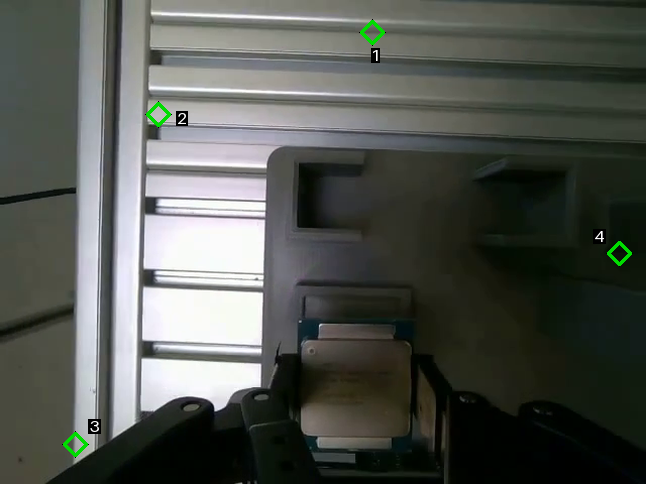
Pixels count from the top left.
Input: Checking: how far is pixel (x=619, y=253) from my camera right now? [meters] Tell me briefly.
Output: The camera is 0.203 metres from pixel (x=619, y=253).
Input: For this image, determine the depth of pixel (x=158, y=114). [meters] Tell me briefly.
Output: About 0.215 metres from the camera.
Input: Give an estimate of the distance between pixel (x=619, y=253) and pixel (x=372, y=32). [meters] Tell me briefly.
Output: roughly 0.173 metres
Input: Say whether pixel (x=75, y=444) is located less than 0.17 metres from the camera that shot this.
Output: No
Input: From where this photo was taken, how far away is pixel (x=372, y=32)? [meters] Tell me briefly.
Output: Roughly 0.212 metres.
